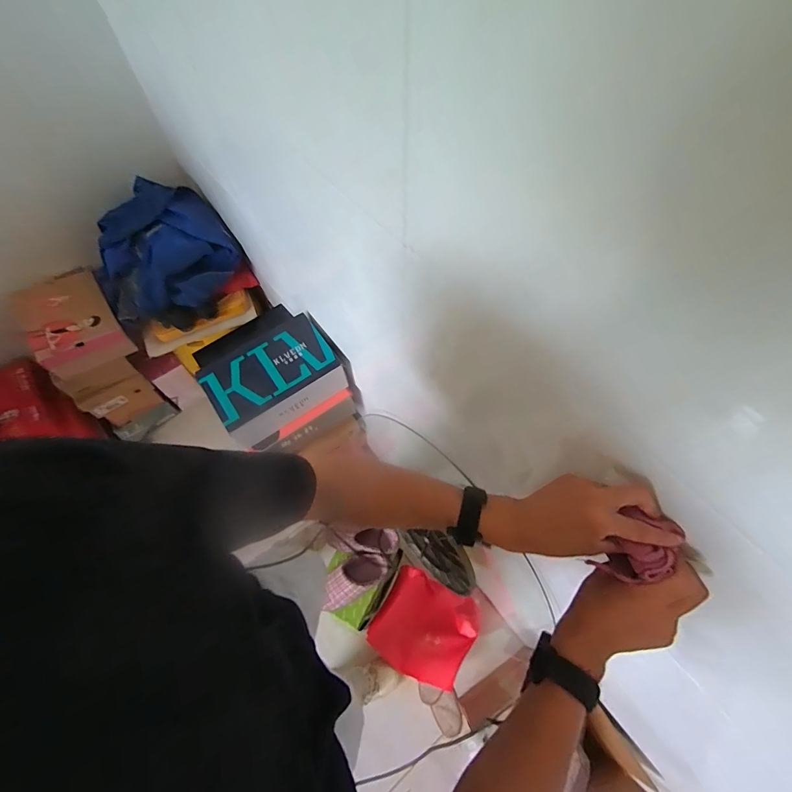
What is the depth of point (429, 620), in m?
1.23
